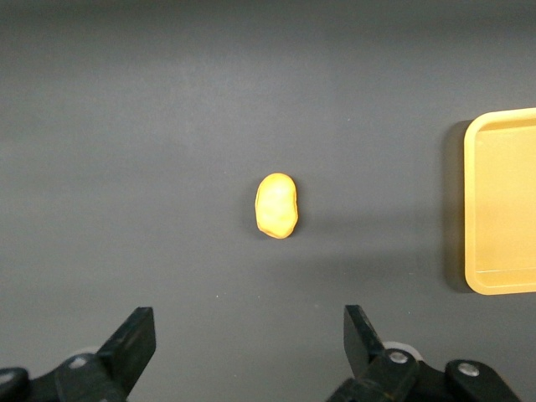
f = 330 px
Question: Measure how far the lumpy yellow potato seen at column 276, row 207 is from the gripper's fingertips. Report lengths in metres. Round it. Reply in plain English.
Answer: Straight-line range from the fingertips to the lumpy yellow potato seen at column 276, row 207: 0.29 m.

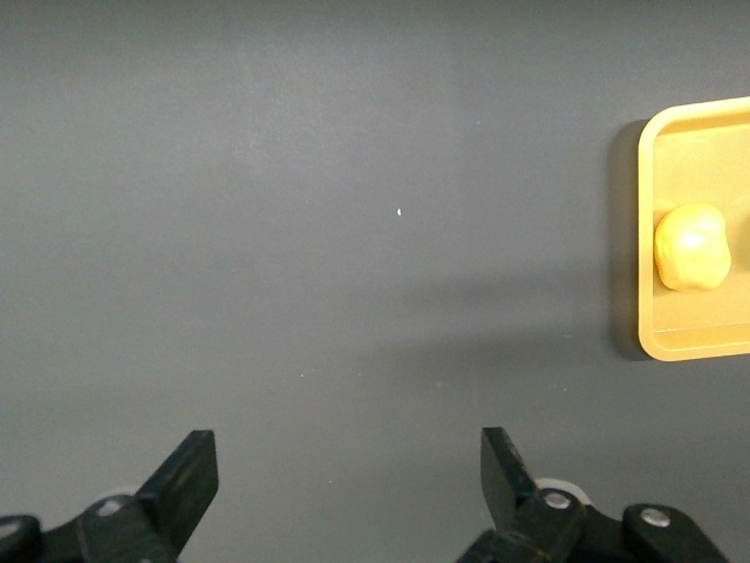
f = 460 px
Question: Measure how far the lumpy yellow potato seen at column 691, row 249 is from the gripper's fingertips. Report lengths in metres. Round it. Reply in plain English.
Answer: Straight-line range from the fingertips to the lumpy yellow potato seen at column 691, row 249: 0.43 m.

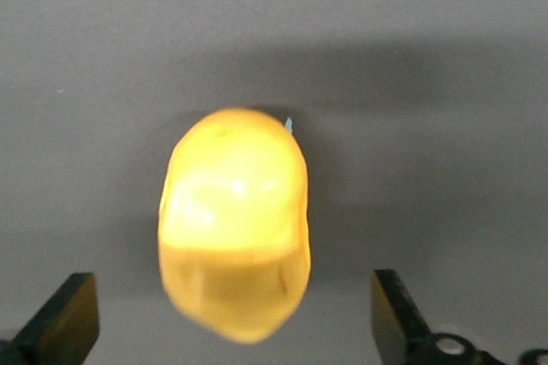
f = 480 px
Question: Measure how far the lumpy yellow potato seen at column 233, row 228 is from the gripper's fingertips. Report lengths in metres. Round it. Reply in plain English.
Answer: Straight-line range from the fingertips to the lumpy yellow potato seen at column 233, row 228: 0.03 m.

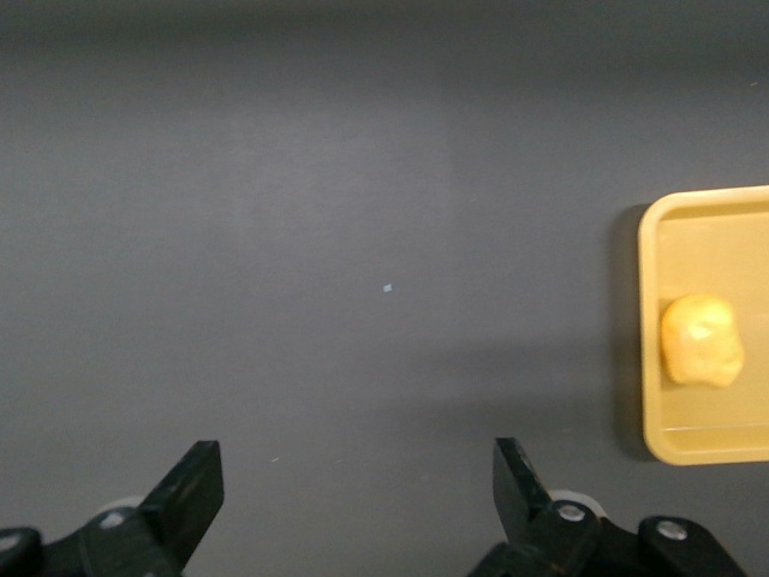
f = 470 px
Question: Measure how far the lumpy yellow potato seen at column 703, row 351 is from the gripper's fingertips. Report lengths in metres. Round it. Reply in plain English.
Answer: Straight-line range from the fingertips to the lumpy yellow potato seen at column 703, row 351: 0.39 m.

